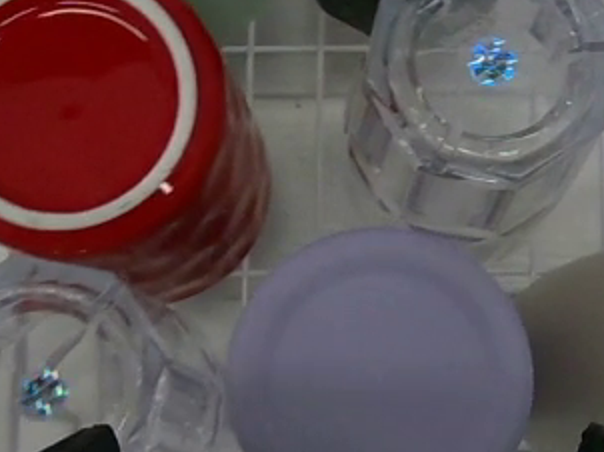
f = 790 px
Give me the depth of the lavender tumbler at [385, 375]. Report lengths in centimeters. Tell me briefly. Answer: Somewhere near 14.9 centimetres.
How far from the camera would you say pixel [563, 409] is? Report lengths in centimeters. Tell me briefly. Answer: 21.7 centimetres from the camera.
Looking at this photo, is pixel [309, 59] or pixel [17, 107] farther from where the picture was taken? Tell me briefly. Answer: That would be pixel [309, 59].
